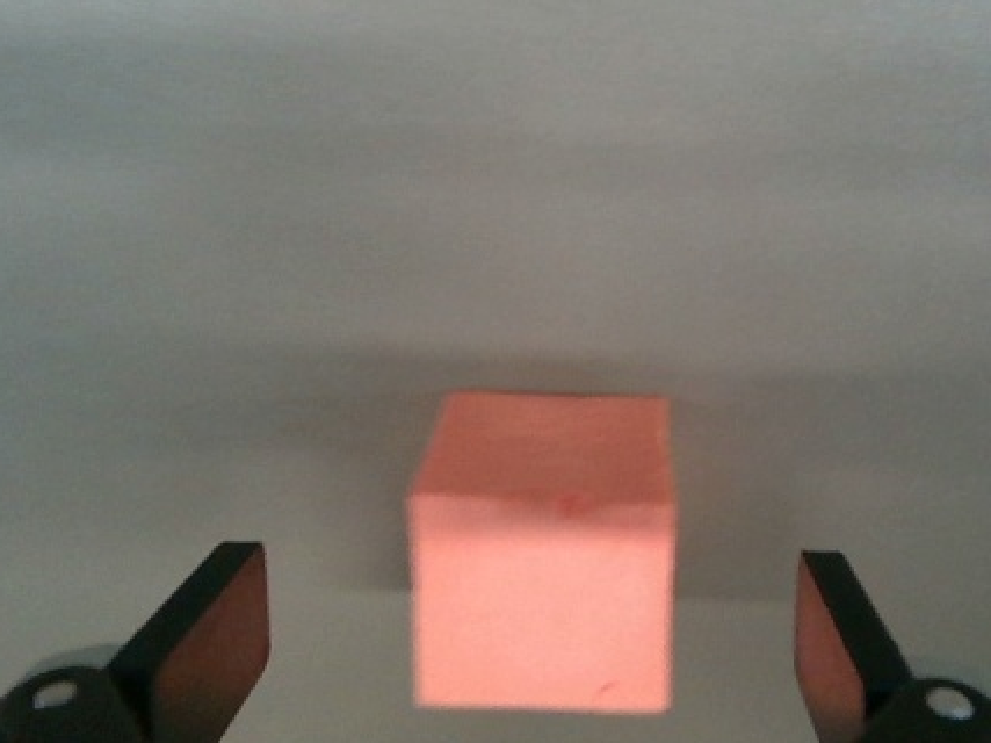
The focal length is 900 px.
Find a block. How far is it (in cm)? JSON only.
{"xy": [544, 493], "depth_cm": 20.6}
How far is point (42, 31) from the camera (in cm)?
23.0
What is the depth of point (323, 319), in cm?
25.2
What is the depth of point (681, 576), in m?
0.272
